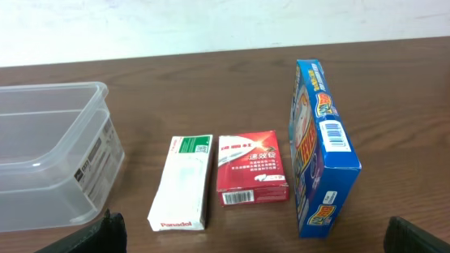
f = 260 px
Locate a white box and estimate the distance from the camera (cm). [185, 191], 26.5 cm
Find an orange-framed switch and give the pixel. This photo doesn't show any orange-framed switch.
